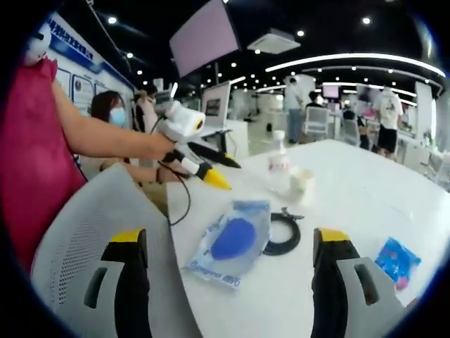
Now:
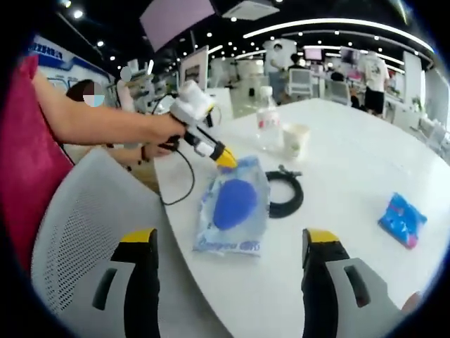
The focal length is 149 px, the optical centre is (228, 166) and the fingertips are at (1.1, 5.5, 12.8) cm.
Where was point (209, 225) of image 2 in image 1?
[206, 252]
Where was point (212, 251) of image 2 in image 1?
[199, 273]
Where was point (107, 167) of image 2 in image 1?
[122, 181]
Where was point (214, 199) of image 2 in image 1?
[219, 231]
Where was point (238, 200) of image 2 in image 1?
[239, 236]
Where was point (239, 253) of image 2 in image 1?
[221, 283]
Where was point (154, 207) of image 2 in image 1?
[161, 227]
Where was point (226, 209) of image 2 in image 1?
[226, 242]
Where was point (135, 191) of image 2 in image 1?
[144, 208]
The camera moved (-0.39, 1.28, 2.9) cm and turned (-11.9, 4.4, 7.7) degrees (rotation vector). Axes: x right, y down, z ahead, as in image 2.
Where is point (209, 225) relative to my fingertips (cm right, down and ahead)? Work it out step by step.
Match in image 1: (206, 252)
Lens distortion: too large to triangulate
Depth by eye ≈ 23.2 cm
Right of the camera ≈ -3.0 cm
Down from the camera ≈ 9.8 cm
Offset = (right, down, depth) − fingertips = (-3.0, 9.8, 23.2) − (1.1, 5.5, 12.8) = (-4.1, 4.3, 10.4) cm
Would closing now pinch that exact spot? no
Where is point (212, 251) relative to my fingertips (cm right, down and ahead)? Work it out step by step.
Match in image 1: (199, 273)
Lens distortion: too large to triangulate
Depth by eye ≈ 18.8 cm
Right of the camera ≈ -2.2 cm
Down from the camera ≈ 12.1 cm
Offset = (right, down, depth) − fingertips = (-2.2, 12.1, 18.8) − (1.1, 5.5, 12.8) = (-3.3, 6.6, 6.0) cm
Would closing now pinch that exact spot? no
